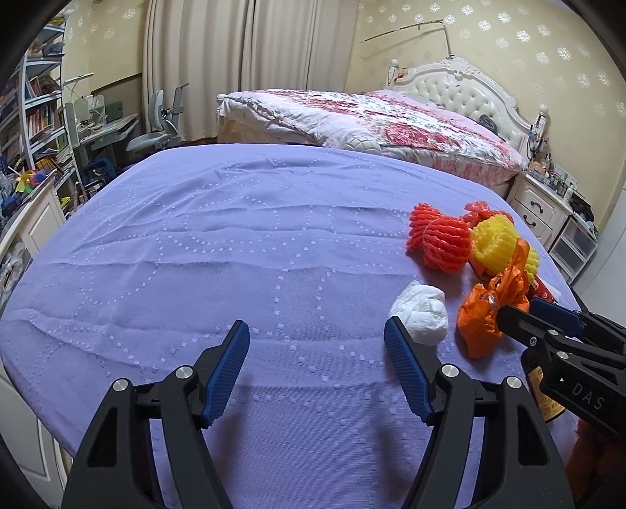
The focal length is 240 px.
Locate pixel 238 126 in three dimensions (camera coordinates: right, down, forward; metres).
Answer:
(-0.498, -0.875, 1.297)

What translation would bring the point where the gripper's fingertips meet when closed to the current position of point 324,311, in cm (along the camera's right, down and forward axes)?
(0.6, -0.2, 3.2)

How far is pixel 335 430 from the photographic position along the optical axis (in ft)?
0.35

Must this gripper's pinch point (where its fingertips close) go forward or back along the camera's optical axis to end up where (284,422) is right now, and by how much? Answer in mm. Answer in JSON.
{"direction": "back", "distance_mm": 22}

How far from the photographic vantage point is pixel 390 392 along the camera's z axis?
0.409 feet

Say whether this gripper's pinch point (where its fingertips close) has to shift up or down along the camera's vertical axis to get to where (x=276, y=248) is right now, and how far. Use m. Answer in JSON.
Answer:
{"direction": "up", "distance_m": 0.047}

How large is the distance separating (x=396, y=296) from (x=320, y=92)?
2.02m

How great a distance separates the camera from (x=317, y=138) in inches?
22.54

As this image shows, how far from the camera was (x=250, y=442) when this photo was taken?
0.10 metres

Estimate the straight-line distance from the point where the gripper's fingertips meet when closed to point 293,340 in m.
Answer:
0.03

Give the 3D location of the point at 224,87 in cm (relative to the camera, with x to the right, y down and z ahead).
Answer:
(-98.6, -188.1, 192.0)

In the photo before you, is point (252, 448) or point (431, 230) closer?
point (252, 448)

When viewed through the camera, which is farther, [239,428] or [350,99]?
[350,99]

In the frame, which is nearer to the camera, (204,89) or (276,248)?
(276,248)

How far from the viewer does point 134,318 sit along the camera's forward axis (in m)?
0.14

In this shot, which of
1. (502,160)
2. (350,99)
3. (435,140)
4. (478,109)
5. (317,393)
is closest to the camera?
(317,393)

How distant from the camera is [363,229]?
238mm

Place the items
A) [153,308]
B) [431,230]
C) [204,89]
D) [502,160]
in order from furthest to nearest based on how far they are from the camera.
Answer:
[204,89] > [502,160] > [431,230] > [153,308]

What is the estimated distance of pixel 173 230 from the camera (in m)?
0.21

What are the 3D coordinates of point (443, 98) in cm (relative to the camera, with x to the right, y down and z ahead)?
(128.2, -165.8, 173.6)

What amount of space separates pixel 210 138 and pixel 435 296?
2.88 meters

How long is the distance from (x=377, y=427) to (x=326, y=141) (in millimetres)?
596

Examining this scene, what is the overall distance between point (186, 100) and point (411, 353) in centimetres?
281.2

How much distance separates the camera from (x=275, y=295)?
0.551 feet

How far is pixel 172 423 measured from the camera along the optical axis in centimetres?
4.7

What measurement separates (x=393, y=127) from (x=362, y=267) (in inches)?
26.70

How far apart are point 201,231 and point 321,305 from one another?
0.14 meters
